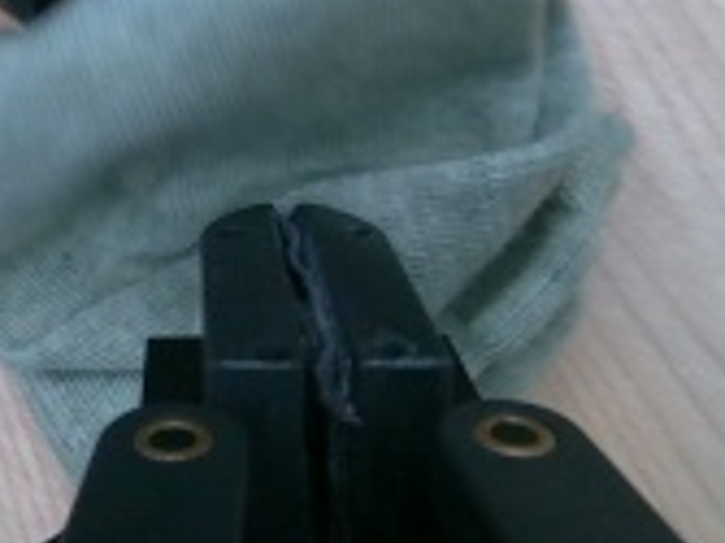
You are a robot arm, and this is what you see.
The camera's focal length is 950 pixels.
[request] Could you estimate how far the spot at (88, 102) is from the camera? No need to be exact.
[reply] About 0.08 m
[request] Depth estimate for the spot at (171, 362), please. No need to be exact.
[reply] About 0.08 m
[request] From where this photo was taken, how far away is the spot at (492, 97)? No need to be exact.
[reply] About 0.09 m
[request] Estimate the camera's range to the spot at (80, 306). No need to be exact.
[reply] About 0.09 m
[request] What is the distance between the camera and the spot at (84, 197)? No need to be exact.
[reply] About 0.08 m
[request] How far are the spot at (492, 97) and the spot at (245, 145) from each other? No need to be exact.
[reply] About 0.02 m
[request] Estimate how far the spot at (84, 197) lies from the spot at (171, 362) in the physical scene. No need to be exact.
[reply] About 0.02 m
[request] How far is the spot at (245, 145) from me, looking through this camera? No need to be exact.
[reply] About 0.08 m
